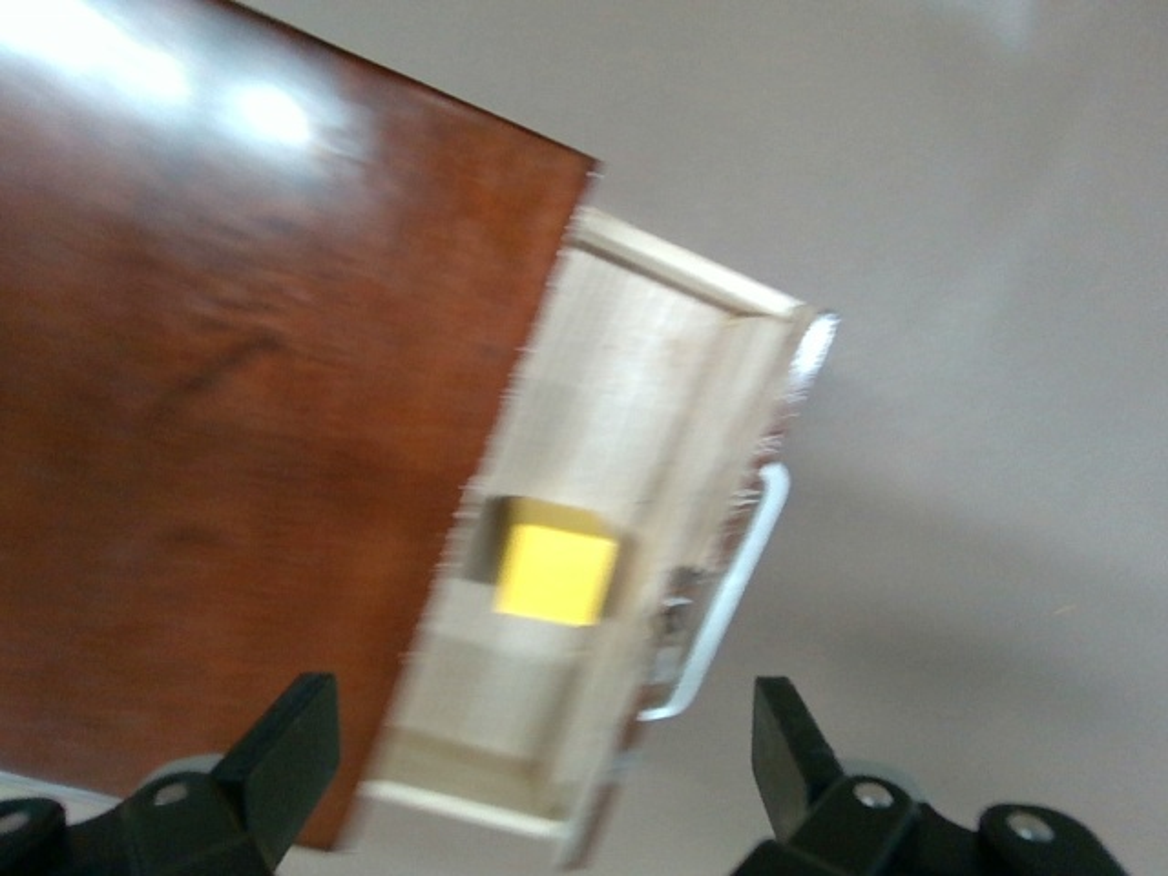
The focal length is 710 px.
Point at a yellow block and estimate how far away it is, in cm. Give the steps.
Location: (557, 561)
Endpoints: (545, 618), (566, 505)
Apparent size = √((566 - 545)² + (618 - 505)²) = 115 px
Actual size ≈ 6.4 cm
Depth = focal length × actual size / apparent size = 710 × 6.4 / 115 = 39.5 cm
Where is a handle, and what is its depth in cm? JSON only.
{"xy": [712, 630], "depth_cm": 39.7}
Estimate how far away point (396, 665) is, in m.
0.320
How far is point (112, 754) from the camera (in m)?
0.315
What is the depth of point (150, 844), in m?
0.099
